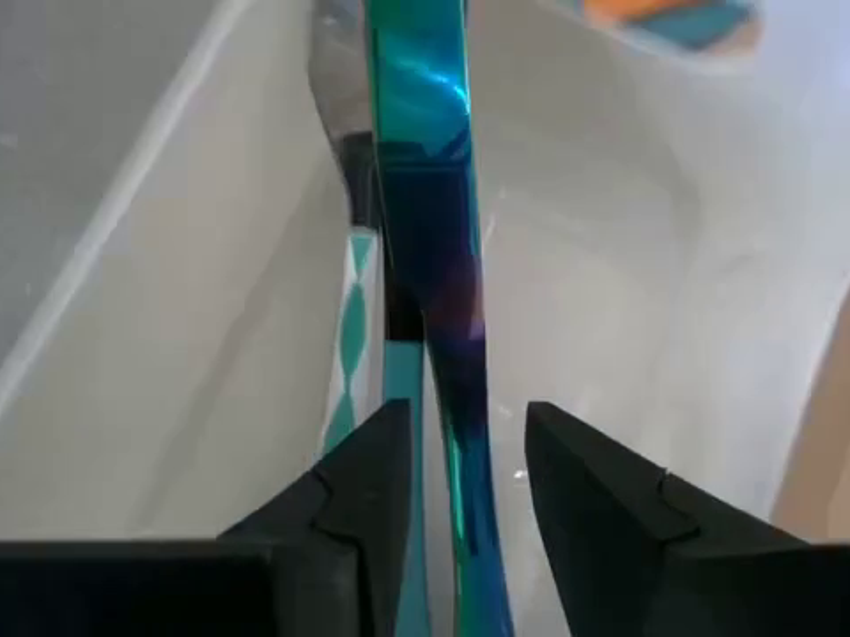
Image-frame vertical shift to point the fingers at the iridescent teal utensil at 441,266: up
